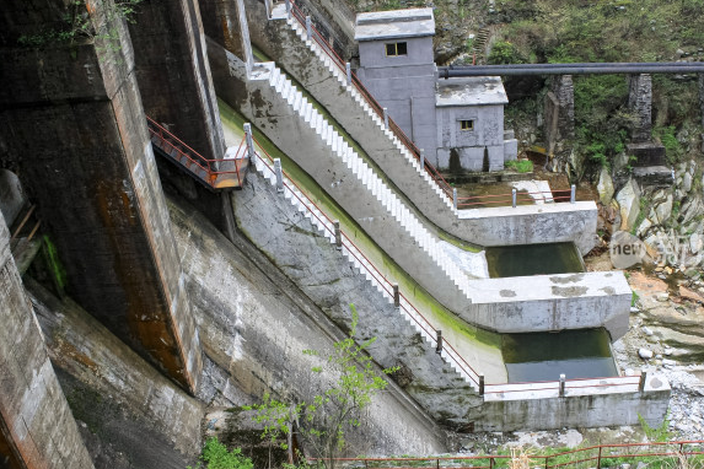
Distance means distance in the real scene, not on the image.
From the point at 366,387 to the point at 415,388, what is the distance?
6.33 m

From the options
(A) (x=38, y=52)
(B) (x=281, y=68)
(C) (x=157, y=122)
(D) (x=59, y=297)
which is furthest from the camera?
(B) (x=281, y=68)

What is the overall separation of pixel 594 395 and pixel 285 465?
6.72 m

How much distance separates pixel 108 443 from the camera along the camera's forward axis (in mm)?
8738

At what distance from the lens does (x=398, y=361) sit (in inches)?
517

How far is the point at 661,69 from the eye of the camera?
20.3 m

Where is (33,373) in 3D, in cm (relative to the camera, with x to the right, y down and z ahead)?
(-306, 135, 661)

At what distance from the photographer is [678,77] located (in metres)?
21.5

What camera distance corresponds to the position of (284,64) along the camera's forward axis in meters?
17.2

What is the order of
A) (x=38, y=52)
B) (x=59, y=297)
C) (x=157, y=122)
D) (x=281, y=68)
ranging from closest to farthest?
(x=38, y=52) < (x=59, y=297) < (x=157, y=122) < (x=281, y=68)

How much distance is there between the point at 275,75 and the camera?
15100 mm

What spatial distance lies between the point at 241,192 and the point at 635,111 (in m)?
14.3

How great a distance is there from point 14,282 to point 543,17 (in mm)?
21296

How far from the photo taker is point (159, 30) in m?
11.0

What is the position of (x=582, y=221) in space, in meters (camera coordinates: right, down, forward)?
(6.26, -0.35, 17.80)

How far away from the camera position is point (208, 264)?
1170cm

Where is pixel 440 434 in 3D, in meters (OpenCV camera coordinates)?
(1.78, 4.02, 13.29)

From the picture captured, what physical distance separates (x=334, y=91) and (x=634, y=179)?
10.3m

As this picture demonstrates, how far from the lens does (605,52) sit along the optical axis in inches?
877

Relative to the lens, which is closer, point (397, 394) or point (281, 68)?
point (397, 394)

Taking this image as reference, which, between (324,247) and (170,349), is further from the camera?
(324,247)

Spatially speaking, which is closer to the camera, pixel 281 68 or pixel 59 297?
pixel 59 297

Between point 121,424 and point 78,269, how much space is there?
85.5 inches
